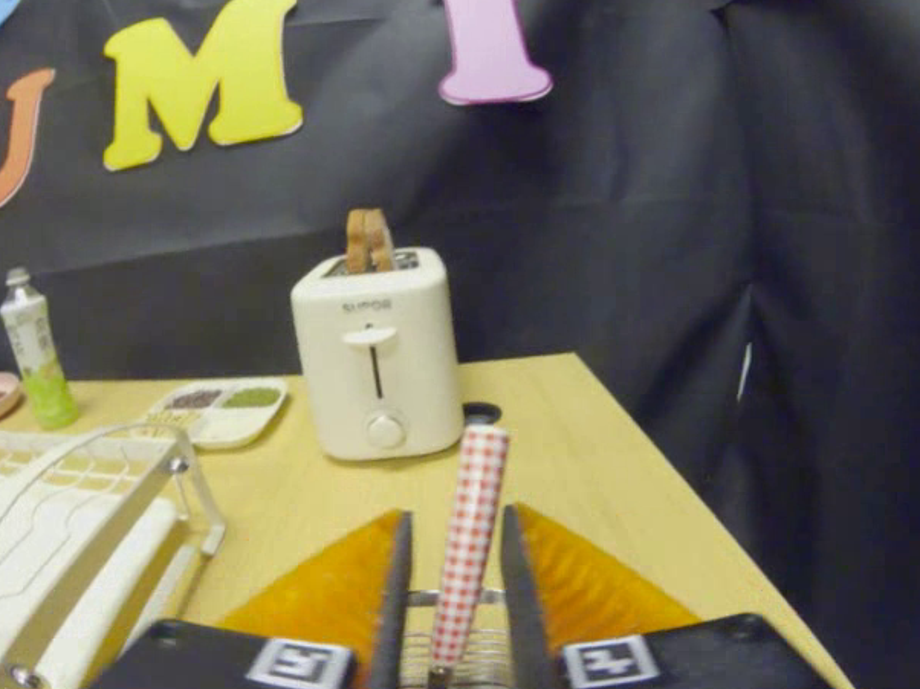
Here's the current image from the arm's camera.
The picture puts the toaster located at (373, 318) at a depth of 36 cm.
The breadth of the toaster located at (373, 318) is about 12 cm.
